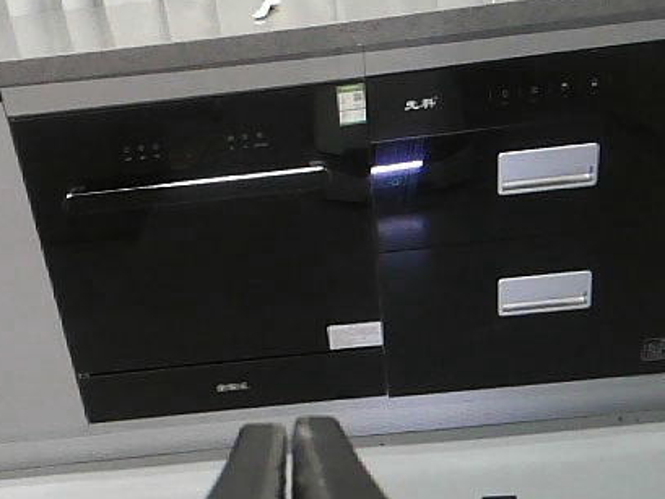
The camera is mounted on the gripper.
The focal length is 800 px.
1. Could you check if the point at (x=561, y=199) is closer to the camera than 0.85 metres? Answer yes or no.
No
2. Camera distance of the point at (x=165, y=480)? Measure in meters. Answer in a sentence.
Along the camera's viewing axis, the point at (x=165, y=480) is 1.54 metres out.
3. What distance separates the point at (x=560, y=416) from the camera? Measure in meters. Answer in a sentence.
Along the camera's viewing axis, the point at (x=560, y=416) is 1.61 metres out.
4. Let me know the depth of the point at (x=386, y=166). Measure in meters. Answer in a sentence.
The scene depth at the point at (x=386, y=166) is 1.37 metres.
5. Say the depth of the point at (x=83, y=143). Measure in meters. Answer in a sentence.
From the lens, the point at (x=83, y=143) is about 1.32 metres away.
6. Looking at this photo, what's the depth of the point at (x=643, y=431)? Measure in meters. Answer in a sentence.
The depth of the point at (x=643, y=431) is 1.58 metres.
